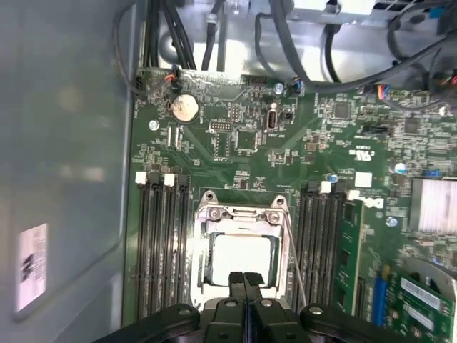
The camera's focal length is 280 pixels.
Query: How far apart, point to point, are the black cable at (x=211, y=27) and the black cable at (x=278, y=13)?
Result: 97 millimeters
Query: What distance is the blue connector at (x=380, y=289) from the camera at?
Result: 226 millimeters
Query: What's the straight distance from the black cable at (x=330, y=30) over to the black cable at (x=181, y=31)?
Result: 121 millimeters
